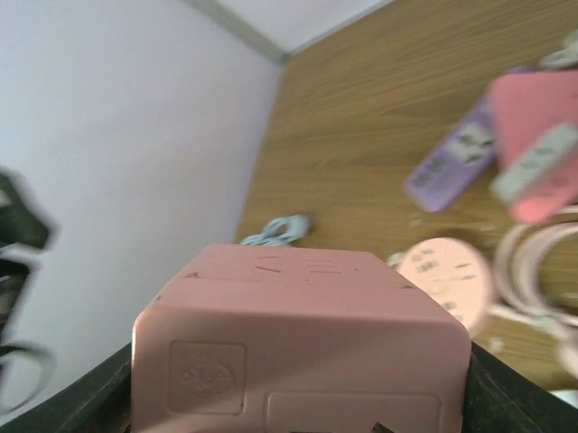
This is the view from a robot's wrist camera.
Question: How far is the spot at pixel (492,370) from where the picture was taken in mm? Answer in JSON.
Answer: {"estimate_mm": 65}

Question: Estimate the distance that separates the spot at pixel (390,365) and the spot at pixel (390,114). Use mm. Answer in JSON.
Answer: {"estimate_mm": 496}

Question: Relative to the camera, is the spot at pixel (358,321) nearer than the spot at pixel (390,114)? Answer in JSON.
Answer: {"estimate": true}

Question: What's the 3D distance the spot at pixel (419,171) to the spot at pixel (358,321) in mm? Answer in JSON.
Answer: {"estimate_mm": 355}

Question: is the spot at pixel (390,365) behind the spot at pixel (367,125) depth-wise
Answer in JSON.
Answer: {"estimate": false}

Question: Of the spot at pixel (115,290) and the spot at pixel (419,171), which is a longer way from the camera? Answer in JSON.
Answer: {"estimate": "spot at pixel (115,290)"}

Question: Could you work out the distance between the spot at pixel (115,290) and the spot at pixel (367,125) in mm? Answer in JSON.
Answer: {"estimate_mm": 555}

